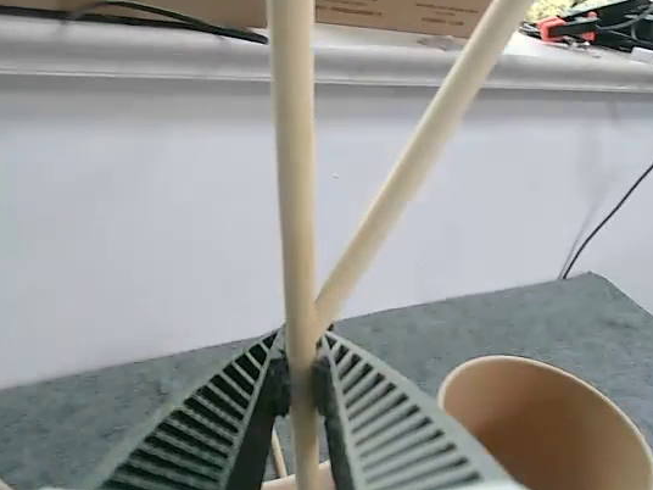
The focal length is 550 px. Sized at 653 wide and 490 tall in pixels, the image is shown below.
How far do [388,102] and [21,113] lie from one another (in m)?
0.27

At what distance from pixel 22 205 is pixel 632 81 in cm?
52.7

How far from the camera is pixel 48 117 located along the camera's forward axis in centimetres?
34.3

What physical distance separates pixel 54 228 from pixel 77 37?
140 millimetres

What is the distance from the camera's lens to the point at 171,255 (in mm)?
430

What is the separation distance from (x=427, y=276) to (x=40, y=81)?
397mm

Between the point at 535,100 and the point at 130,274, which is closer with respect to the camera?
the point at 130,274

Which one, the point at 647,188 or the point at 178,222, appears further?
the point at 647,188

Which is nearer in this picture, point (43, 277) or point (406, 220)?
point (43, 277)

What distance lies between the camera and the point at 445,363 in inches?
20.36

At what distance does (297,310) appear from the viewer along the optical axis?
0.12 metres

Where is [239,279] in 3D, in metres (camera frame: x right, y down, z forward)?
(-0.075, 0.030, 0.471)

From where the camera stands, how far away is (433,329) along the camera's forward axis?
22.18 inches

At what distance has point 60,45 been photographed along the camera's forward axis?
298 millimetres

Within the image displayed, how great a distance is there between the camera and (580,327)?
1.973 feet

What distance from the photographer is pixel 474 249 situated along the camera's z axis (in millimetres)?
592

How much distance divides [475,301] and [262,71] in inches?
14.86

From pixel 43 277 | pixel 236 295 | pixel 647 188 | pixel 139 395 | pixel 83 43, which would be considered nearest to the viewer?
pixel 83 43

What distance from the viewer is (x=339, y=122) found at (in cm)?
43.9

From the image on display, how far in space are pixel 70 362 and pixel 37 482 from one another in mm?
101

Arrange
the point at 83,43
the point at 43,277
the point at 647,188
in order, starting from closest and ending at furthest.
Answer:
the point at 83,43, the point at 43,277, the point at 647,188

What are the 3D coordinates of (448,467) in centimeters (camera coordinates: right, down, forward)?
(1.9, 3.4, 8.5)

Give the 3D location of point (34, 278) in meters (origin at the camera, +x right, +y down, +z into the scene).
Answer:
(-0.209, 0.024, 0.389)
